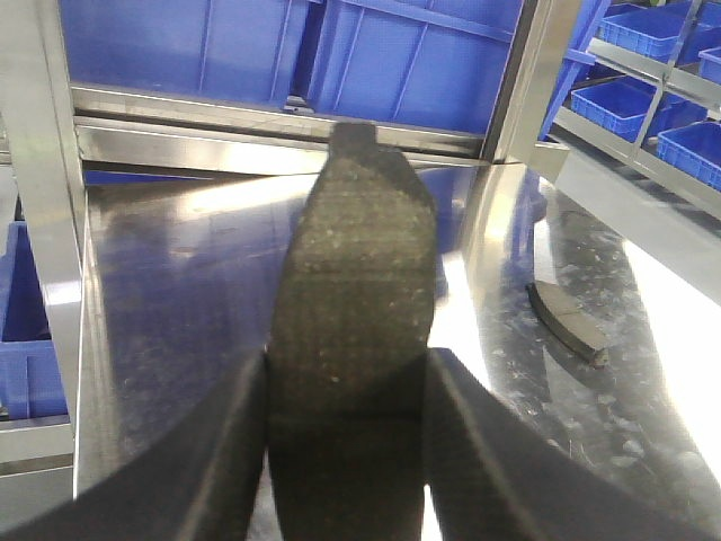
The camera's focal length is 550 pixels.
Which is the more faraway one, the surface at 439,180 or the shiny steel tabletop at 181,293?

surface at 439,180

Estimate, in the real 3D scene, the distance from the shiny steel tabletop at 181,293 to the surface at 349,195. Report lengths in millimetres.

411

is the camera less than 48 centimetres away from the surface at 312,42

no

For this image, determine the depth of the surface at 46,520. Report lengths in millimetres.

62

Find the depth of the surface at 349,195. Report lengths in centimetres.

11.4

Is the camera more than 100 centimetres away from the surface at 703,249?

yes

